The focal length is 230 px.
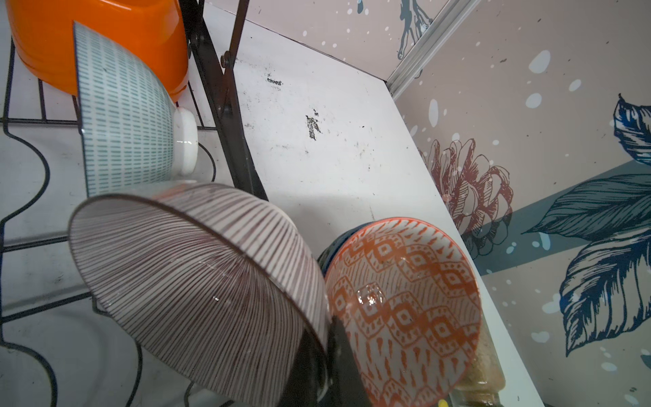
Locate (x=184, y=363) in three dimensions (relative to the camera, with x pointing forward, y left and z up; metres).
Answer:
(0.121, 0.074, -0.081)

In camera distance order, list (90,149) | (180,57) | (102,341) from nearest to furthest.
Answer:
(90,149) → (102,341) → (180,57)

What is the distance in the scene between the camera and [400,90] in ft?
2.156

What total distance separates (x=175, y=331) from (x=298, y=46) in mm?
494

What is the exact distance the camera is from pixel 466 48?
0.510 meters

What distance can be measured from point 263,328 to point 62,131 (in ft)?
0.744

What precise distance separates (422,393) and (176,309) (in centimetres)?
16.3

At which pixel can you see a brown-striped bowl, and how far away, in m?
(197, 274), 0.127 m

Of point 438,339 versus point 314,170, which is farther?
point 314,170

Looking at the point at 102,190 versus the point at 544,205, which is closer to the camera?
the point at 102,190

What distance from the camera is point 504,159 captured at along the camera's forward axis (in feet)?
1.474

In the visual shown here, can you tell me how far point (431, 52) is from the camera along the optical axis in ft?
1.902

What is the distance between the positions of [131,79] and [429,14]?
2.106 ft

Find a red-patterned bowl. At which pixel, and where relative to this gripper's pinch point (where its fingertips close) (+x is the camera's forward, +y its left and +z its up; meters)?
(405,303), offset (0.105, -0.072, -0.034)

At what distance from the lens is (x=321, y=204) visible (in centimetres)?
30.1

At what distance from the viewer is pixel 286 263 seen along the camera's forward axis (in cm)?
7.4

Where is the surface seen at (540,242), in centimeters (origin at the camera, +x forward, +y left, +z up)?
(40.5, -38.3, -7.1)

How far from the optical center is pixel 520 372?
1.149 ft

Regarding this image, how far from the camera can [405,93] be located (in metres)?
0.652

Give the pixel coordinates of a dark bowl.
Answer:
[332,247]
